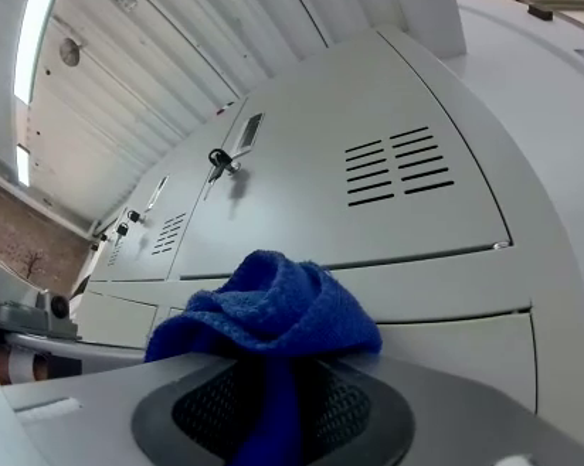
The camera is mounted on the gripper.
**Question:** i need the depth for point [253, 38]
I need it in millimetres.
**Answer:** 1061 mm

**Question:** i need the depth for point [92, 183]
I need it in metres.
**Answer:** 2.412 m

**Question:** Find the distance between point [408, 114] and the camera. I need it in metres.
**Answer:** 0.150 m

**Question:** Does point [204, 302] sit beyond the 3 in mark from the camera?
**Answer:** yes

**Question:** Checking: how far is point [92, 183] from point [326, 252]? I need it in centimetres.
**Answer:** 383.9 cm

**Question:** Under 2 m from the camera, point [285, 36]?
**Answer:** yes

